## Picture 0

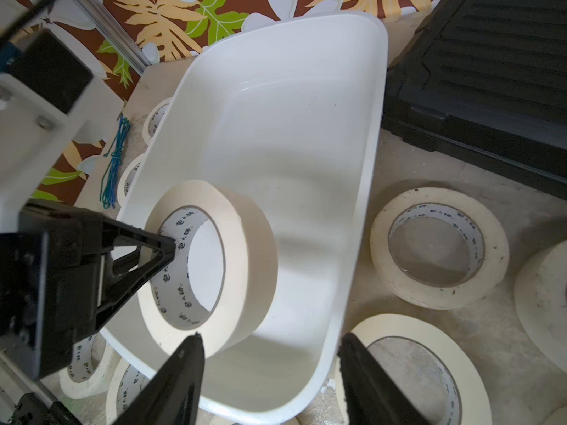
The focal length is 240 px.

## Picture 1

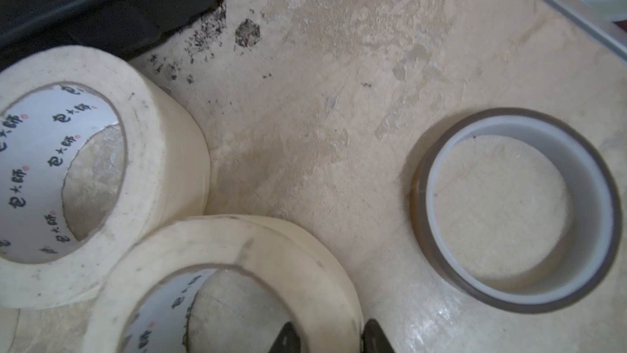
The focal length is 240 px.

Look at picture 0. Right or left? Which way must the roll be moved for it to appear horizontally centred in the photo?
left
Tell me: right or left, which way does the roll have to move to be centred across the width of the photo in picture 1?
right
